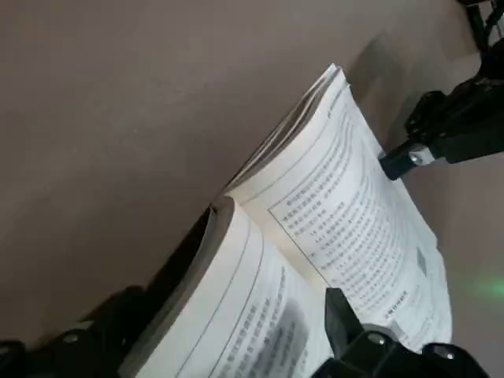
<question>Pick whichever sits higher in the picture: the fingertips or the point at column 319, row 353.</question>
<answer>the fingertips</answer>
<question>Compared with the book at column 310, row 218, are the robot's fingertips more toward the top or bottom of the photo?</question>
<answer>bottom</answer>
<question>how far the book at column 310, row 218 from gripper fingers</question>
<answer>0.067 m</answer>
